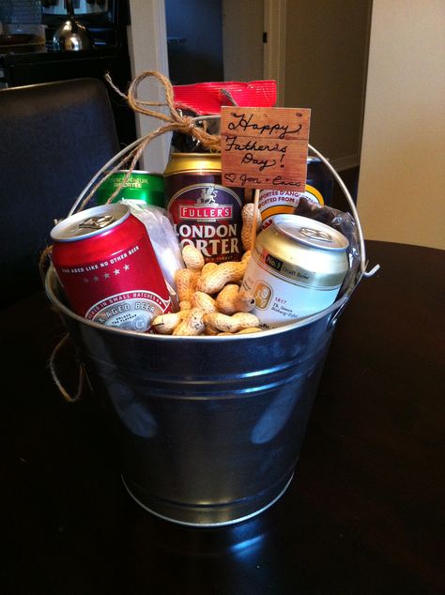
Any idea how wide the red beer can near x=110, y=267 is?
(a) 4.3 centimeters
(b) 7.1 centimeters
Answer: (b) 7.1 centimeters
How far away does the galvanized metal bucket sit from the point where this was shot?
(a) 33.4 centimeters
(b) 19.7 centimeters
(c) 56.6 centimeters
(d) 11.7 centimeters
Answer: (c) 56.6 centimeters
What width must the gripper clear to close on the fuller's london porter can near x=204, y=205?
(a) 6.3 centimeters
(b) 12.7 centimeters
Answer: (a) 6.3 centimeters
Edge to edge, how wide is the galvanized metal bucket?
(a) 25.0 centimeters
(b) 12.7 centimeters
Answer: (a) 25.0 centimeters
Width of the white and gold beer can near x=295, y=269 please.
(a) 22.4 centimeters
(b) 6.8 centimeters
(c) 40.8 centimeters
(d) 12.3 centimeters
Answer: (b) 6.8 centimeters
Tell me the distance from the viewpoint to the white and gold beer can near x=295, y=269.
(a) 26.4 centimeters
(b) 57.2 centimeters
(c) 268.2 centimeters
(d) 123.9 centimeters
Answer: (b) 57.2 centimeters
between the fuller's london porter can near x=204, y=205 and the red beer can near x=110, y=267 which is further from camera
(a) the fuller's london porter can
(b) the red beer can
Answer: (a) the fuller's london porter can
